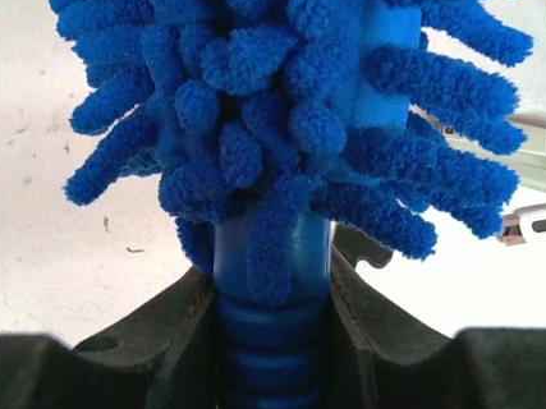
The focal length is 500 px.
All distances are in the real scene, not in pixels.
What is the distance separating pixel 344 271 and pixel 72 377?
83mm

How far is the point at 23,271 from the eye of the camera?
34.1cm

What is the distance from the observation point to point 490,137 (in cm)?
8.5

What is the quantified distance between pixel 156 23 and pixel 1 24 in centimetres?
36.0

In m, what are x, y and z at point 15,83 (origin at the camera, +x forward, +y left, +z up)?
(0.369, 0.190, 0.090)

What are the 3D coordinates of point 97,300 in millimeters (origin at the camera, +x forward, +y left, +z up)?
(344, 119, -65)

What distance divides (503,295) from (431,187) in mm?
342

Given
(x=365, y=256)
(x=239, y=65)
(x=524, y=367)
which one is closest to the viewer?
(x=524, y=367)

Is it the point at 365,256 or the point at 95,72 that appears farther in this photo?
the point at 365,256

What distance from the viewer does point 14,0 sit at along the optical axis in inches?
15.09

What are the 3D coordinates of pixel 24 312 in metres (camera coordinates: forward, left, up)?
(0.336, 0.165, -0.072)

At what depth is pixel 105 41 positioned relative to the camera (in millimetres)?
98

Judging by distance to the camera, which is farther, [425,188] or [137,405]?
[425,188]

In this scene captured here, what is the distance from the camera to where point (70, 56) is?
37.9 centimetres

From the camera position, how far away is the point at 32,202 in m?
0.352

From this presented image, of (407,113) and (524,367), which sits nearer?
(524,367)

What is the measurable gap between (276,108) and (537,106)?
417mm

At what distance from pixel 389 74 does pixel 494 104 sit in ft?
0.057

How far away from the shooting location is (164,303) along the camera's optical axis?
0.096 meters

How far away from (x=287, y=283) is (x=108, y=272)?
0.283 m

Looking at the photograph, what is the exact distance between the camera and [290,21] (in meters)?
0.078

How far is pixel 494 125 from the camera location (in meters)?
0.085

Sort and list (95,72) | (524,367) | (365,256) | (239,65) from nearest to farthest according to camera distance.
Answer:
1. (524,367)
2. (239,65)
3. (95,72)
4. (365,256)
